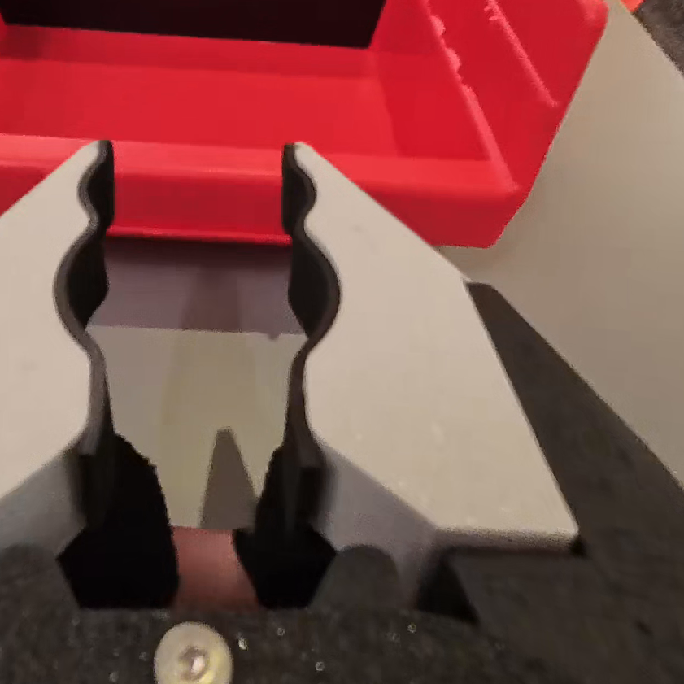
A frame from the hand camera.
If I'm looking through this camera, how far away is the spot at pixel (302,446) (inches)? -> 3.0 inches.
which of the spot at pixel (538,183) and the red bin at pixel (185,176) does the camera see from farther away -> The spot at pixel (538,183).
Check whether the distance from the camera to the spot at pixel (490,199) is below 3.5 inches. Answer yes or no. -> No.
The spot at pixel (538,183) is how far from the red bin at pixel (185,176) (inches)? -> 6.6 inches.
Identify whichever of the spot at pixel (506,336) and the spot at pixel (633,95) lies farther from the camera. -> The spot at pixel (633,95).
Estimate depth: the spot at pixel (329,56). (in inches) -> 12.1 inches.
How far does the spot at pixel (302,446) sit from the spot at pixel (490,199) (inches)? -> 5.7 inches.
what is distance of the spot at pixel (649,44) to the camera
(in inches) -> 14.6 inches.
